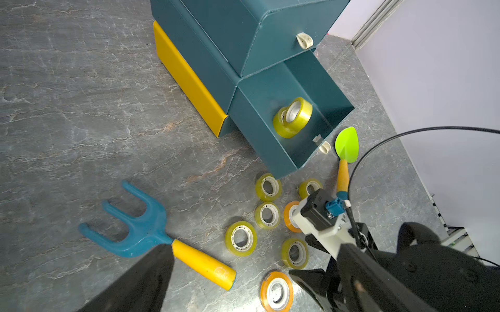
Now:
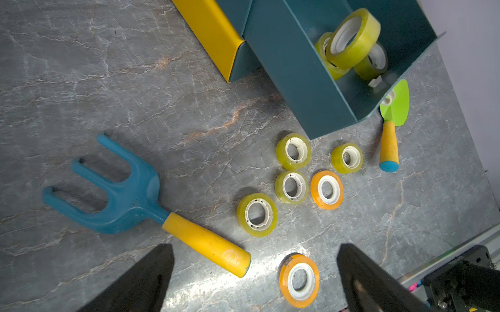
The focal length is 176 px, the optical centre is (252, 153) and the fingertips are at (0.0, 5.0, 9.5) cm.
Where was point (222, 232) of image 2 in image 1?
[213, 254]
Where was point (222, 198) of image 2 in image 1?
[213, 227]
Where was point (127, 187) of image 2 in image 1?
[143, 220]
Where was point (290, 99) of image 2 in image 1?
[259, 153]
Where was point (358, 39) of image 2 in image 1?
[299, 115]
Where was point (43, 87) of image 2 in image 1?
[83, 149]
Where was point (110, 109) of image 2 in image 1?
[130, 162]
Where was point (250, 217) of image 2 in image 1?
[235, 241]
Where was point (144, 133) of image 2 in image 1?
[154, 179]
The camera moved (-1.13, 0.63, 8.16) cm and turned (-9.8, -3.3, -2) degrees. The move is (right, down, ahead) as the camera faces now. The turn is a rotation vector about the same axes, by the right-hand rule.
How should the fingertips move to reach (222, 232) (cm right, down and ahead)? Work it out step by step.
In image 1: (213, 254)
Lens distortion: small, but non-square pixels can throw off triangulation
Depth by eye: about 21.2 cm
Right of the camera: about -3.6 cm
Down from the camera: about 8.9 cm
From the fingertips = (right, down, depth) - fingertips = (-3.6, 8.9, 21.2) - (0.0, 5.0, 9.5) = (-3.6, 3.9, 11.7) cm
Is that point where the fingertips would close? no
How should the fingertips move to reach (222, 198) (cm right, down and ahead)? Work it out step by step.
In image 1: (213, 227)
Lens distortion: small
Without the rotation = (213, 227) rotated by (9.8, 3.3, 2) degrees = (223, 192)
Shift in y = 192 - 198 = -6 px, too small to triangulate
Depth by eye: about 22.0 cm
Right of the camera: about -3.7 cm
Down from the camera: about 5.3 cm
From the fingertips = (right, down, depth) - fingertips = (-3.7, 5.3, 22.0) - (0.0, 5.0, 9.5) = (-3.7, 0.3, 12.5) cm
Is that point where the fingertips would close? no
